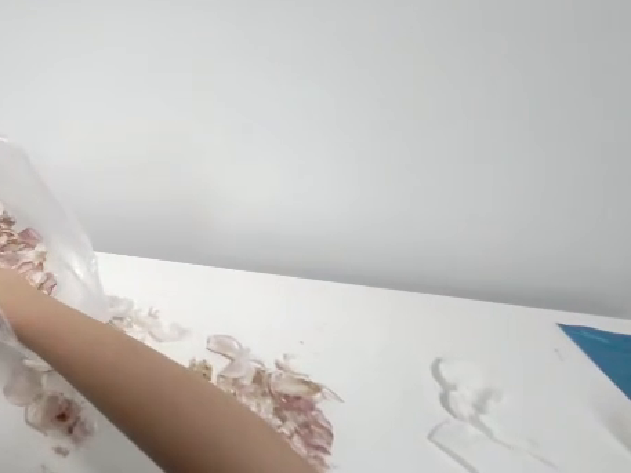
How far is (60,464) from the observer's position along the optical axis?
12.68 inches

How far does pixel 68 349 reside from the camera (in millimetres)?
248

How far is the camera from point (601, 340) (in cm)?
73.3

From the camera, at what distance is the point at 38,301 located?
0.266 meters

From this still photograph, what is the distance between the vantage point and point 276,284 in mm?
638

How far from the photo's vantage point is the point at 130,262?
58.1cm

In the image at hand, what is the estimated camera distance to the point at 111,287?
504 millimetres
